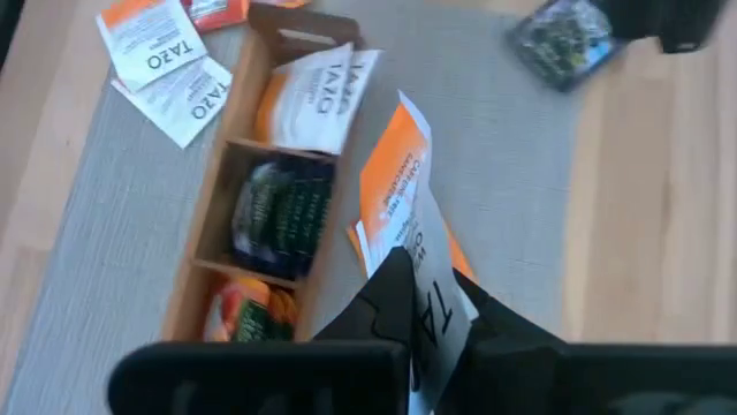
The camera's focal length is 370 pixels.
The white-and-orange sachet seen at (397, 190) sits 5 in from the camera.
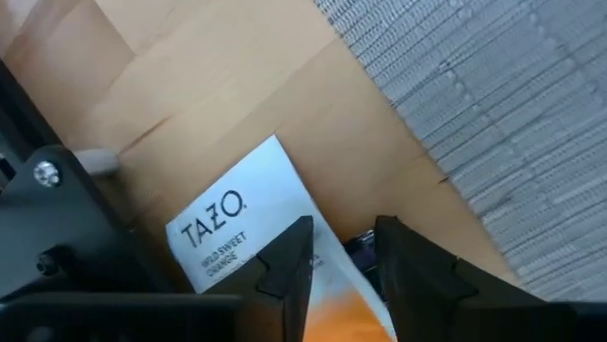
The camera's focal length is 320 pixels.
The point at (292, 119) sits 5 in from the camera.
